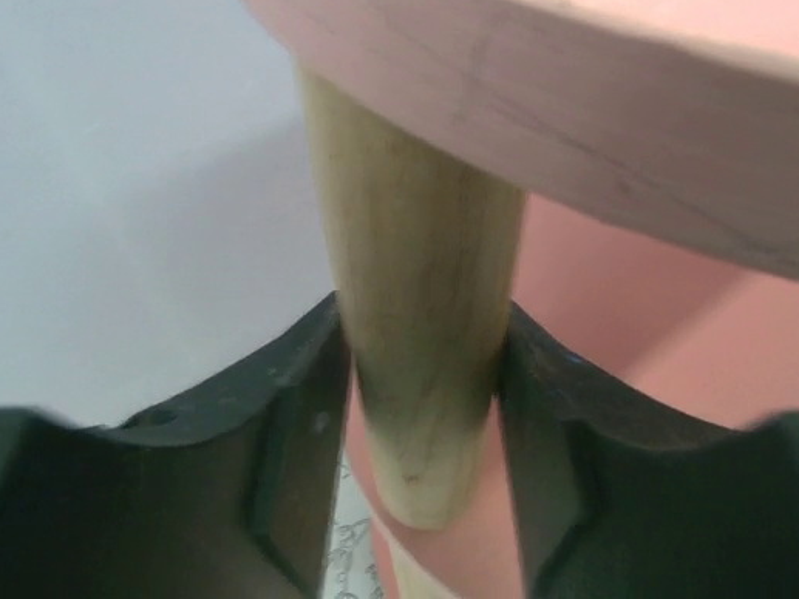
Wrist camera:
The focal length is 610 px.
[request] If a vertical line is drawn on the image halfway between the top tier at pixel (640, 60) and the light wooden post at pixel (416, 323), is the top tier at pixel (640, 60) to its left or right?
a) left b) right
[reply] b)
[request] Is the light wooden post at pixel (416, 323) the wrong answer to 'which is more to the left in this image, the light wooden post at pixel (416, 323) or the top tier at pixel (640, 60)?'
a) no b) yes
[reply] a)
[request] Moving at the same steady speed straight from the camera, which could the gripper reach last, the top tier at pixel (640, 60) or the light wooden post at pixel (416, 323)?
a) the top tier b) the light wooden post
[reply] b)
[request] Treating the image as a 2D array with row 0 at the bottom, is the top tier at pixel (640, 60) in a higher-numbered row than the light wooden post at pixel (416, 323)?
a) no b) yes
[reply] b)
